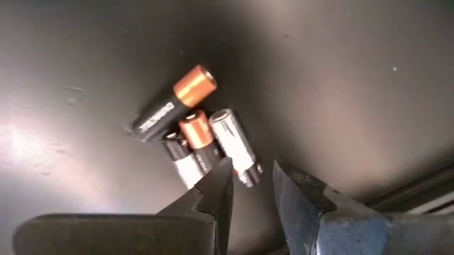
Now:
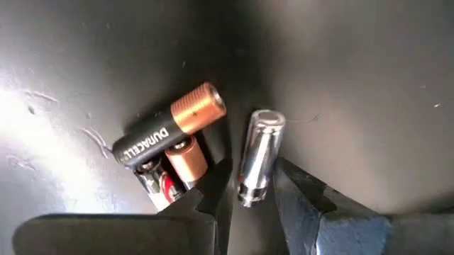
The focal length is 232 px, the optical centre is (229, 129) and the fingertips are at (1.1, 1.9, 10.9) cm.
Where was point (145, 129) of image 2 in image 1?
[156, 106]
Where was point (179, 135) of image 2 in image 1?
[183, 107]
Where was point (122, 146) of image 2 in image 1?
[138, 122]
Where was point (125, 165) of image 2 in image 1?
[143, 138]
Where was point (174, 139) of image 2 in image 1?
[181, 111]
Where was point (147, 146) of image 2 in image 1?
[158, 119]
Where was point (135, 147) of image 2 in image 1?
[148, 121]
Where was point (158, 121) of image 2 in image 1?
[164, 98]
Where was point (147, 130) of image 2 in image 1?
[157, 106]
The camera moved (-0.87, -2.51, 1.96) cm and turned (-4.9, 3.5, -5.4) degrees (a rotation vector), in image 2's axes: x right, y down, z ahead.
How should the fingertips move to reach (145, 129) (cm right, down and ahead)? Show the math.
In image 1: (156, 106)
Lens distortion: small
With the camera's turn undone = (156, 106) rotated by (4.9, -3.5, 5.4) degrees = (143, 77)
Disparity in y = 77 - 129 = -52 px
Pixels from centre = 77 - 129 = -52 px
Depth = (focal length * move down - pixels from centre * move ahead) / disparity = (232 * (-2.51) - (-52) * 1.96) / (-52) = (-582.32 - (-101.92)) / (-52) = -480.4 / (-52) = 9.2 cm
Right of the camera = (x - centre x) * depth / focal length = (145 - 229) * 9.2 / 232 = -3.3 cm
Down from the camera = (y - centre y) * depth / focal length = (129 - 129) * 9.2 / 232 = 0.0 cm
Offset = (right, down, depth) - fingertips = (-3.3, 0.0, 9.2) - (1.1, 1.9, 10.9) = (-4.4, -1.9, -1.7) cm
Between the fingers? no
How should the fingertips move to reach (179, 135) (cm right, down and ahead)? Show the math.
In image 1: (183, 107)
Lens distortion: small
With the camera's turn undone = (183, 107) rotated by (4.9, -3.5, 5.4) degrees = (171, 81)
Disparity in y = 81 - 135 = -54 px
Pixels from centre = 81 - 129 = -48 px
Depth = (focal length * move down - pixels from centre * move ahead) / disparity = (232 * (-2.51) - (-48) * 1.96) / (-54) = (-582.32 - (-94.08)) / (-54) = -488.24 / (-54) = 9.0 cm
Right of the camera = (x - centre x) * depth / focal length = (179 - 229) * 9.0 / 232 = -1.9 cm
Down from the camera = (y - centre y) * depth / focal length = (135 - 129) * 9.0 / 232 = 0.2 cm
Offset = (right, down, depth) - fingertips = (-1.9, 0.2, 9.0) - (1.1, 1.9, 10.9) = (-3.0, -1.7, -1.9) cm
Between the fingers? no
